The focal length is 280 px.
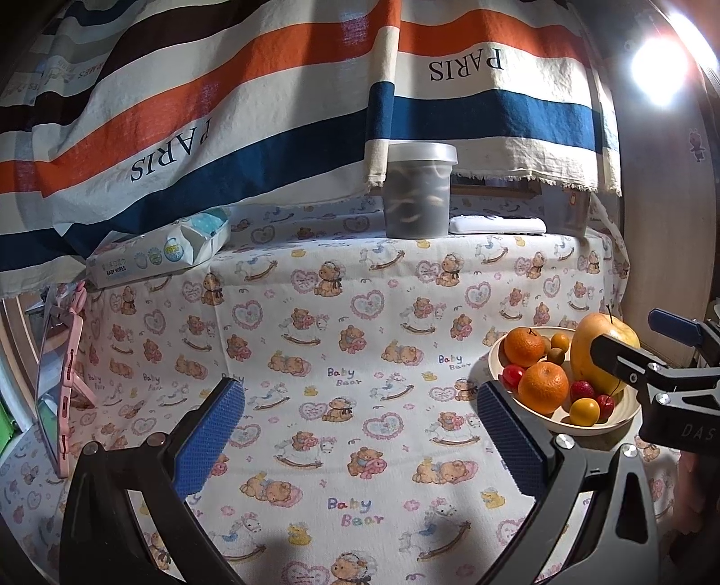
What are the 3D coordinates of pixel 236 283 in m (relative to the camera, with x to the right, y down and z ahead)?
(-0.131, -0.019, 0.277)

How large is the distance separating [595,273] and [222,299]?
1.708 ft

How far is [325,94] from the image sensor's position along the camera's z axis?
256 millimetres

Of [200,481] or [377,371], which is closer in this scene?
[200,481]

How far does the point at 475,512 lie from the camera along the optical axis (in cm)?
13.2

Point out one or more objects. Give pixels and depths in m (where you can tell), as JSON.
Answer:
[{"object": "big yellow apple", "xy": [587, 357]}, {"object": "striped towel", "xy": [270, 90], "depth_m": 0.230}, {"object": "cream bowl", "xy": [495, 360], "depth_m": 0.278}, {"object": "pink-cased tablet", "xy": [56, 392]}]

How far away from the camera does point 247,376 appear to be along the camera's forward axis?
0.30 meters

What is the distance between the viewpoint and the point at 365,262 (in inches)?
11.15

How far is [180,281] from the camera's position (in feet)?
0.88

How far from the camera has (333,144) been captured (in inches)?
11.35

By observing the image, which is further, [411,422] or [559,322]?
[559,322]

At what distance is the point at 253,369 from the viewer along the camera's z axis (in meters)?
0.30

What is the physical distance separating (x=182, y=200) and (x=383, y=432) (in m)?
0.34

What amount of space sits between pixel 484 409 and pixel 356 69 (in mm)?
354

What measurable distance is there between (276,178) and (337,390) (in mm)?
251

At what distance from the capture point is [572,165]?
0.776 ft

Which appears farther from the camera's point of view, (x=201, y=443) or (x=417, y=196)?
(x=417, y=196)

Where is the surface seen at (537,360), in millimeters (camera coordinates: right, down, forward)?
(203, 68, 261)
